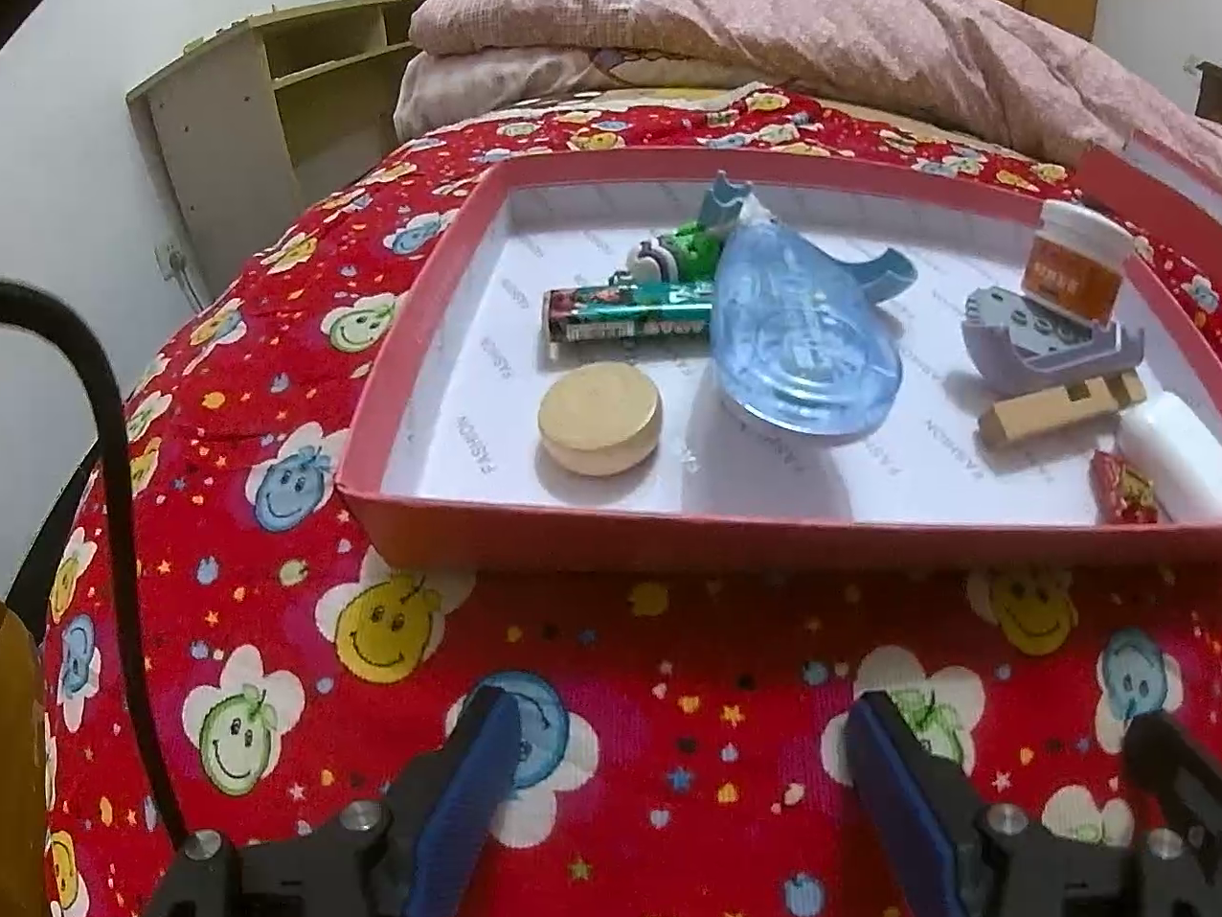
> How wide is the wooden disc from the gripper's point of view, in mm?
About 30 mm across.
